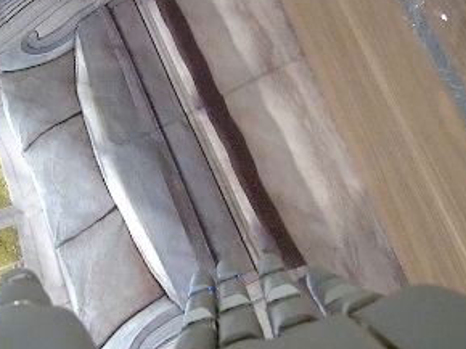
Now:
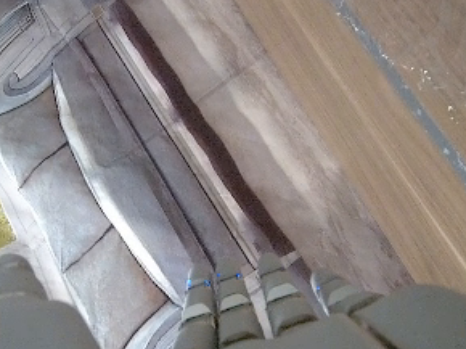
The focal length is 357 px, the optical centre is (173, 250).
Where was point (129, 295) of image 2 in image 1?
[123, 282]
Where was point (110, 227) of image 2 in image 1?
[113, 208]
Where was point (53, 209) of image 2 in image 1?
[56, 179]
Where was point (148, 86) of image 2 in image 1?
[175, 68]
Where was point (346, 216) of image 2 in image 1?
[363, 239]
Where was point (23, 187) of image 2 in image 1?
[27, 151]
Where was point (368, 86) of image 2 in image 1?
[423, 100]
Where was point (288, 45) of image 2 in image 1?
[332, 49]
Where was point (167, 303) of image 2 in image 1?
[163, 297]
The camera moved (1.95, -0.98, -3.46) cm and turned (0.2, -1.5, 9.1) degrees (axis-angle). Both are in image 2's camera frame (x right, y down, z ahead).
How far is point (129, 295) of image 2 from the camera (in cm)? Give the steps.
Match in image 1: (123, 282)
Lens distortion: small
With the camera's turn undone = (123, 282) rotated by (-0.2, 1.5, -9.1) degrees = (138, 290)
Shift in x = 138 - 129 = 9 px, too small to triangulate
Depth ≈ 63.7 cm
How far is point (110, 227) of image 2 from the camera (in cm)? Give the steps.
Match in image 1: (113, 208)
Lens distortion: small
With the camera's turn undone = (113, 208) rotated by (-0.2, 1.5, -9.1) degrees = (117, 219)
Shift in y = 219 - 227 = -8 px, too small to triangulate
Depth ≈ 65.2 cm
